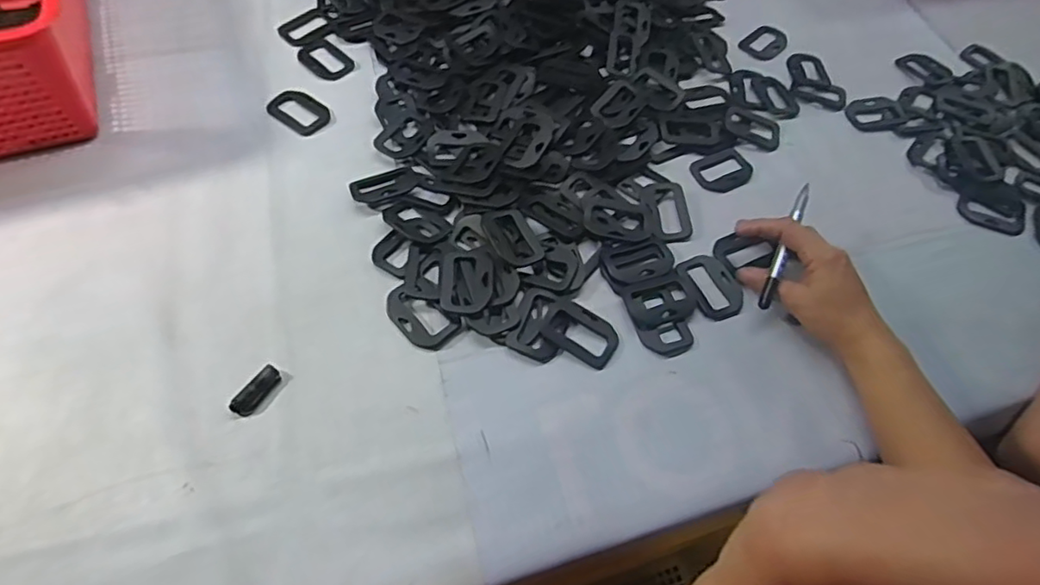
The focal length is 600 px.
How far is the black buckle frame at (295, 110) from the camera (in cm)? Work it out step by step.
Edge pixels: (275, 96), (323, 129)
True span ≈ 5.9 cm
Span in pixels = √((323 − 275)² + (129 − 96)²) = 58 px
Depth = focal length × true span ÷ span in pixels = 600 × 5.9 ÷ 58 = 61.0 cm
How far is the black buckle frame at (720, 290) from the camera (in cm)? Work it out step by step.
Edge pixels: (696, 256), (731, 317)
True span ≈ 6.1 cm
Span in pixels = √((731 − 696)² + (317 − 256)²) = 70 px
Depth = focal length × true span ÷ span in pixels = 600 × 6.1 ÷ 70 = 52.3 cm
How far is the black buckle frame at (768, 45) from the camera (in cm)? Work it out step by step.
Edge pixels: (737, 44), (787, 44)
True span ≈ 5.9 cm
Span in pixels = 787 − 737 = 50 px
Depth = focal length × true span ÷ span in pixels = 600 × 5.9 ÷ 50 = 70.8 cm
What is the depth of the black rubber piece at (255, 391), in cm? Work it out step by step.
Edge pixels: (278, 370), (235, 414)
True span ≈ 4.5 cm
Span in pixels = √((278 − 235)² + (414 − 370)²) = 62 px
Depth = focal length × true span ÷ span in pixels = 600 × 4.5 ÷ 62 = 43.5 cm
